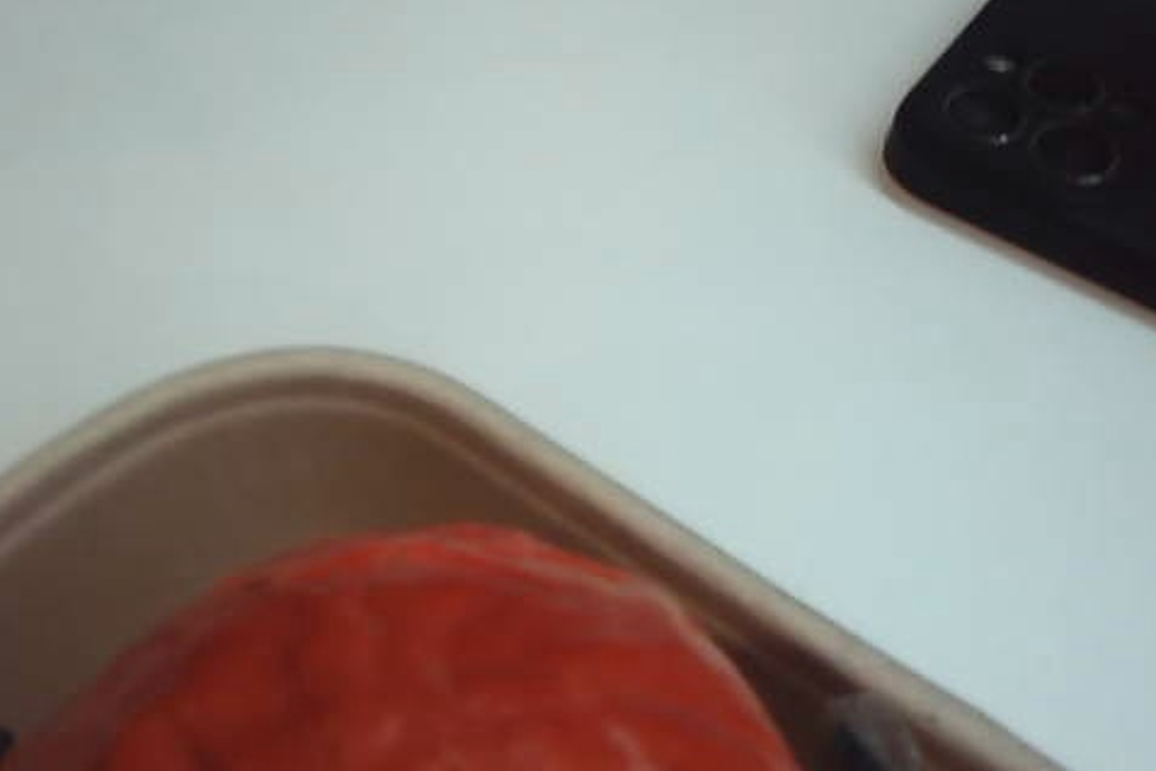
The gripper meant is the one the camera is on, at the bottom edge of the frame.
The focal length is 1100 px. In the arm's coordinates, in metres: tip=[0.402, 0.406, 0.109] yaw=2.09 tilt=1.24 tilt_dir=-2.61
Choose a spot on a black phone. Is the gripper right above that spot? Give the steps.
Black phone: at (1108, 120)
Where the gripper would land: (434, 750)
Gap right in the image ~ 0.115 m
Gap up in the image ~ 0.137 m
Image right, in the arm's axes = (cos(yaw), sin(yaw)) = (cos(2.09), sin(2.09)) = (-0.496, 0.868)
Image up, in the arm's axes = (-sin(yaw), cos(yaw)) = (-0.868, -0.496)
Move = gap right * image right + gap up * image up = 0.115 * (-0.496, 0.868) + 0.137 * (-0.868, -0.496) = (-0.176, 0.032) m
New position = tip + move = (0.402, 0.406) + (-0.176, 0.032) = (0.226, 0.438) m
Length of the move = sqrt((-0.176)**2 + 0.032**2) = 0.179 m
Lined up (within 0.02 m)? 0.179 >= 0.02, so no
